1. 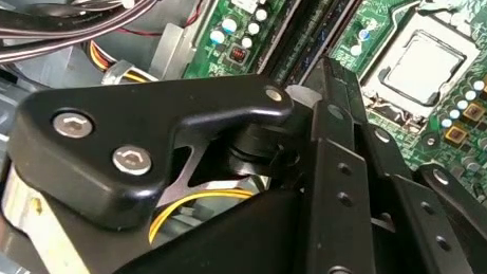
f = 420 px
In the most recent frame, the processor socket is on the right.
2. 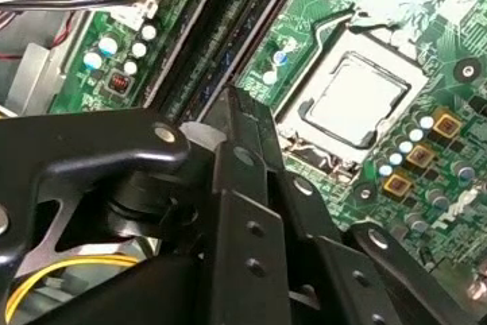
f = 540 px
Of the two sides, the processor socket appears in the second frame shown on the right.
